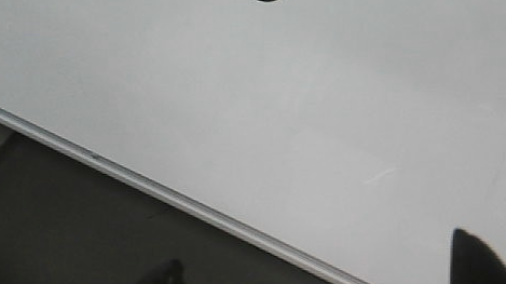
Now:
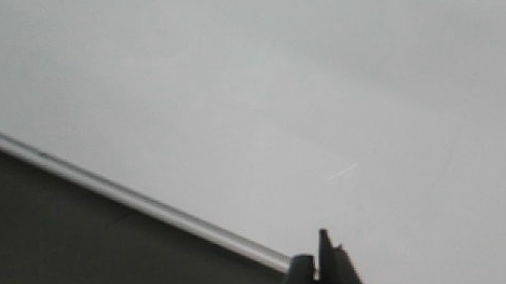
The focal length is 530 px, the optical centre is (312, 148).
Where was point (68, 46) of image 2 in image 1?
[122, 56]
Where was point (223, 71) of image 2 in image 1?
[269, 85]
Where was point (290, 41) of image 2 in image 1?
[335, 59]
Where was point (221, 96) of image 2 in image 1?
[266, 109]
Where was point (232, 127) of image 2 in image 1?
[275, 139]
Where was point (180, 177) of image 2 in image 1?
[224, 184]
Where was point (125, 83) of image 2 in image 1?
[175, 93]
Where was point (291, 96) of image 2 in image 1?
[334, 112]
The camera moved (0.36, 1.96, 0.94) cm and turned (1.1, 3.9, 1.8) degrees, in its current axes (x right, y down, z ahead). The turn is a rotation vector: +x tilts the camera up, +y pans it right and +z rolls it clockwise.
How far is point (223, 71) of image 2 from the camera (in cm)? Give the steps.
Same point in image 1: (269, 85)
Lens distortion: small
With the camera's turn undone = (269, 85) rotated by (-1.1, -3.9, -1.8) degrees = (231, 97)
Disparity in y = 97 - 71 = 26 px
Pixels from centre = 97 - 148 = -51 px
Depth = (focal length * move down - pixels from centre * move ahead) / disparity = (530 * 1.96 - (-51) * 0.94) / 26 = (1038.8 - (-47.94)) / 26 = 1086.74 / 26 = 41.8 cm
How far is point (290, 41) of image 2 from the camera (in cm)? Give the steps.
Same point in image 1: (335, 59)
Lens distortion: small
With the camera's turn undone = (335, 59) rotated by (-1.1, -3.9, -1.8) degrees = (296, 69)
Disparity in y = 69 - 41 = 28 px
Pixels from centre = 69 - 148 = -79 px
Depth = (focal length * move down - pixels from centre * move ahead) / disparity = (530 * 1.96 - (-79) * 0.94) / 28 = (1038.8 - (-74.26)) / 28 = 1113.06 / 28 = 39.8 cm
